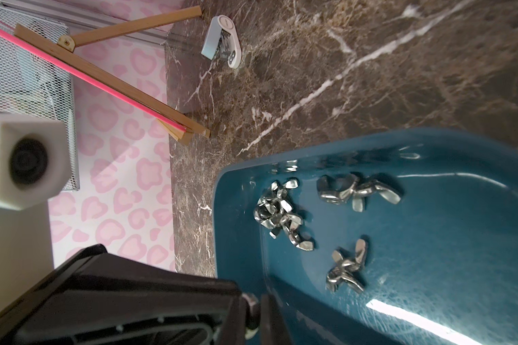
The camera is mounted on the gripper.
Q1. Tell me how far into the scene the wing nuts near (346,270) sits, measured from the camera. [cm]
A1. 18.2 cm.

Q2. How far apart sideways are the gripper tips and the wing nuts near (346,270), and in what direction? [cm]
A2. 7.7 cm to the right.

